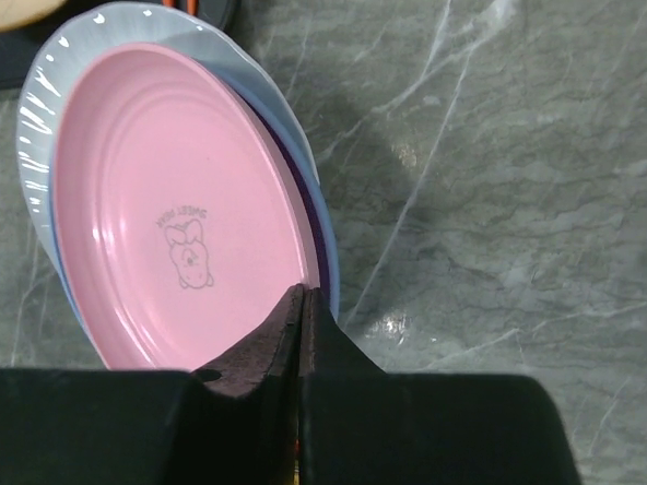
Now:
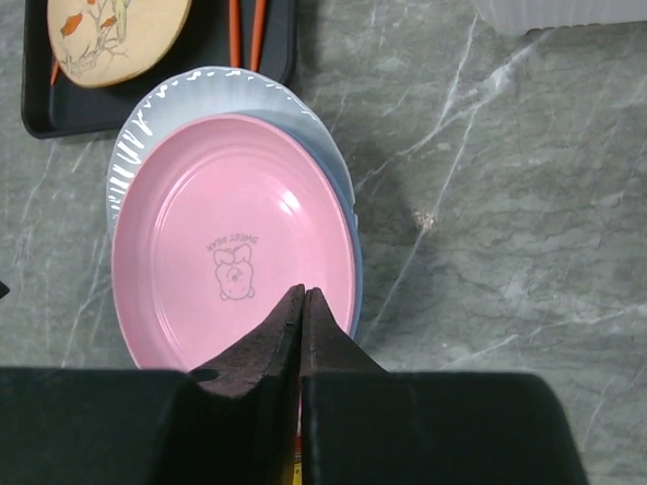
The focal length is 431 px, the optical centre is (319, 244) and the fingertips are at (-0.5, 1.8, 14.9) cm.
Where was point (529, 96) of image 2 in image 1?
[540, 32]
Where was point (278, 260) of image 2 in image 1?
[232, 240]
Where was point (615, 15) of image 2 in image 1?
out of view
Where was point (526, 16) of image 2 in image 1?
out of view
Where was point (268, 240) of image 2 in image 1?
[218, 215]
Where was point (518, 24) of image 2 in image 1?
out of view
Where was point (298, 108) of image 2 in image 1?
[237, 56]
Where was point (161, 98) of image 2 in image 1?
[63, 48]
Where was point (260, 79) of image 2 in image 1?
[184, 18]
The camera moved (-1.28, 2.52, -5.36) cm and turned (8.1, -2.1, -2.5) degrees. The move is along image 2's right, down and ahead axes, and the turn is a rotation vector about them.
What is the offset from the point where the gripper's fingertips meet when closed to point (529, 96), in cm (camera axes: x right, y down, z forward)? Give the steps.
Match in image 1: (540, 32)
Lens distortion: small
Corrected for the turn = (540, 32) rotated by (-8.1, 2.1, 2.5) degrees = (555, 109)
Disparity in x = 555 − 529 = 26 px
Pixels from centre = 555 − 319 = 236 px
Depth = (focal length × move right − pixels from centre × move ahead) / disparity = (431 × (-1.28) − 236 × (-5.36)) / 26 = (-551.68 − (-1264.96)) / 26 = 713.28 / 26 = 27.4 cm
Right of the camera ≈ 13.5 cm
Down from the camera ≈ -9.6 cm
From the fingertips = (right, down, depth) − fingertips = (13.5, -9.6, 27.4) − (-0.5, 1.8, 14.9) = (14.0, -11.4, 12.5) cm
Would closing now pinch that exact spot? no
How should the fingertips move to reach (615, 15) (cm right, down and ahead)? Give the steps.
Match in image 1: out of view, so can't triangulate
Depth by eye ≈ 22.7 cm
Right of the camera ≈ 15.8 cm
Down from the camera ≈ -12.2 cm
From the fingertips = (right, down, depth) − fingertips = (15.8, -12.2, 22.7) − (-0.5, 1.8, 14.9) = (16.3, -14.0, 7.8) cm
Would closing now pinch that exact spot? no
